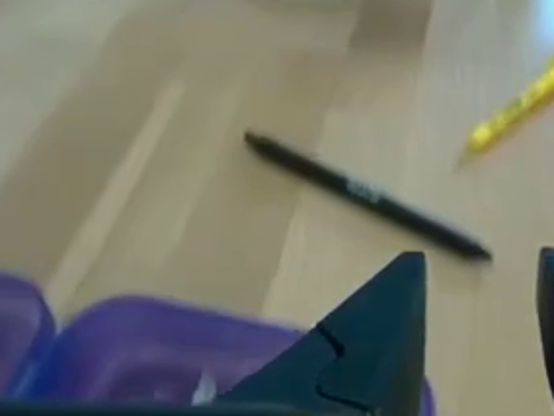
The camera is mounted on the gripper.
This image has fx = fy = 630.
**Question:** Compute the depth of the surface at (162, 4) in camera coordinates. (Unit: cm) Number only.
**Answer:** 44.5

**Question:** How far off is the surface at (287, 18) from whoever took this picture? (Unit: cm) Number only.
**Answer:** 44.0

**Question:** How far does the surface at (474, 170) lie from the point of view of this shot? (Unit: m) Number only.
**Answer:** 0.352

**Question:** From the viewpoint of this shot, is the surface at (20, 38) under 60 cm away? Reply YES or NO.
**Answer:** YES

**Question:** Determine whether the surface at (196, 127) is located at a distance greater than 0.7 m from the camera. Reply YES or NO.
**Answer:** NO

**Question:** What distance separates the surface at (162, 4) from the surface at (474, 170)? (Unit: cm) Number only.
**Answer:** 24.1

